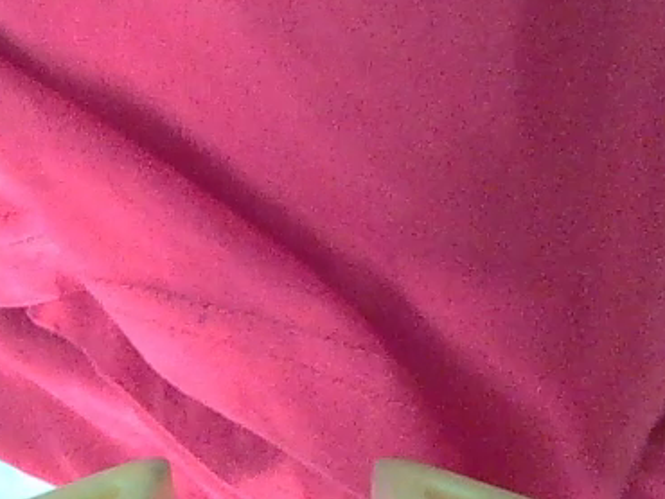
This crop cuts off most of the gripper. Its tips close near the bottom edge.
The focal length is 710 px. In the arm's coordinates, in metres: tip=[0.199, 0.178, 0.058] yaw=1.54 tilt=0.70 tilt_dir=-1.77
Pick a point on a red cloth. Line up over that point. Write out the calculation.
Red cloth: pixel (274, 142)
Going straight down, the gripper lands at: (428, 360)
Error right in the image ≈ -0.036 m
Error up in the image ≈ 0.034 m
Image right, in the arm's axes = (cos(yaw), sin(yaw)) = (cos(1.54), sin(1.54)) = (0.031, 1.000)
Image up, in the arm's axes = (-sin(yaw), cos(yaw)) = (-1.000, 0.031)
Move = error right * image right + error up * image up = -0.036 * (0.031, 1.000) + 0.034 * (-1.000, 0.031) = (-0.035, -0.035) m
New position = tip + move = (0.199, 0.178) + (-0.035, -0.035) = (0.164, 0.143) m
Length of the move = sqrt((-0.035)^2 + (-0.035)^2) = 0.049 m
Lined up already (within 0.02 m)? 0.049 >= 0.02, so no
